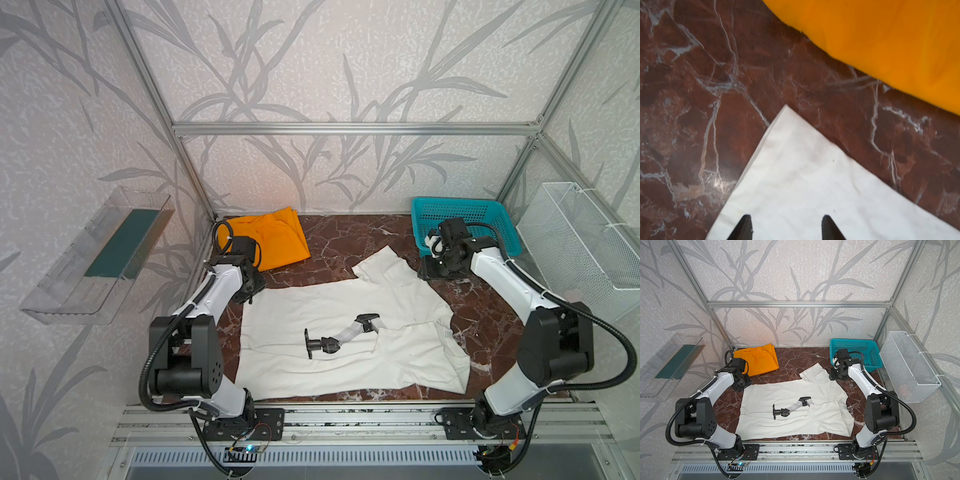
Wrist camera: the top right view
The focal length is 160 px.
1. How far in front of the end effector tip, along its axis, is the shirt at x=807, y=201, in cm?
6.7cm forward.
2. Are the gripper and the shirt at x=807, y=201 aligned to within 3cm? (yes/no)
no
3. Before approaching the trousers at x=906, y=43, how far must I move horizontally and vertically to be lined up, in cm?
Slide 9.5cm right and 9.2cm up.
4. Still short of the trousers at x=906, y=43 after the jaws advance 10cm straight ahead? (yes/no)
no
